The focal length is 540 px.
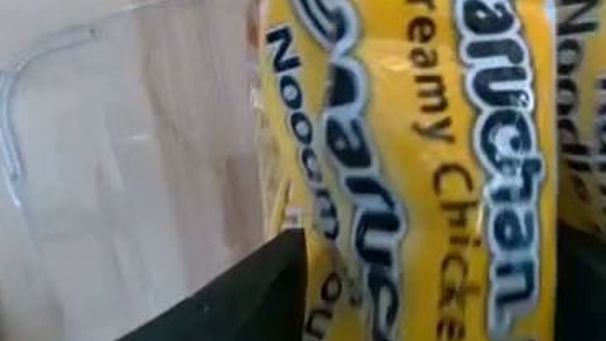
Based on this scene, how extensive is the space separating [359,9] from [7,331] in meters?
0.16

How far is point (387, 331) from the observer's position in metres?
0.08

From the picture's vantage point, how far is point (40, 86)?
0.17 m

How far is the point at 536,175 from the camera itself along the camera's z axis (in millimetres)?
70

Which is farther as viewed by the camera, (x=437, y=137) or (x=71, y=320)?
(x=71, y=320)

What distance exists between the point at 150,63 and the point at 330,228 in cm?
10.4

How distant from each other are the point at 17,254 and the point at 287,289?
126mm

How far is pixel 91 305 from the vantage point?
17.2cm

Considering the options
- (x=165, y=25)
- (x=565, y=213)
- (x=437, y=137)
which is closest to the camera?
(x=437, y=137)

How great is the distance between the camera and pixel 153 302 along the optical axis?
168mm

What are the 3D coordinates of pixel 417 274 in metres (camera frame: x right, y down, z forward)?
(0.016, 0.014, 0.073)

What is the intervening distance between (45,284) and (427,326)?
0.458 ft

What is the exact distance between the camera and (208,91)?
0.16m

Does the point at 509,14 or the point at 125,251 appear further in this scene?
the point at 125,251

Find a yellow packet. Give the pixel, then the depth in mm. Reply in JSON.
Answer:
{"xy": [420, 162], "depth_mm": 70}

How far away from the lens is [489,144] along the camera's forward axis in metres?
0.07

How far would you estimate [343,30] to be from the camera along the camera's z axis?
73mm

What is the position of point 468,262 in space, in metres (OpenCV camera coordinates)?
(0.023, 0.013, 0.071)
